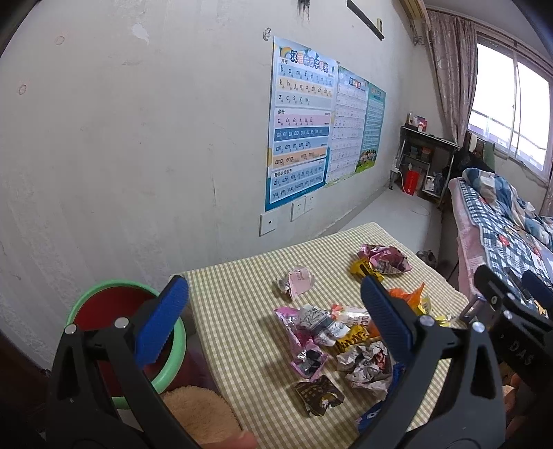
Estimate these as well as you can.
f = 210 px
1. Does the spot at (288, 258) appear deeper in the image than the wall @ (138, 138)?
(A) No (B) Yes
B
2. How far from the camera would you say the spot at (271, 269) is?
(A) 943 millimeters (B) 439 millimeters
B
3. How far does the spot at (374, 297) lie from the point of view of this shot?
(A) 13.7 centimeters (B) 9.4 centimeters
B
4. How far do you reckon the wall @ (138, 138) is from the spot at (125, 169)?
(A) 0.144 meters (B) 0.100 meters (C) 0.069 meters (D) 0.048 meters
C
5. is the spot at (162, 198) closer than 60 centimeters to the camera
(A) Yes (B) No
A
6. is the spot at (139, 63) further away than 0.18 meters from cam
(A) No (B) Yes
B
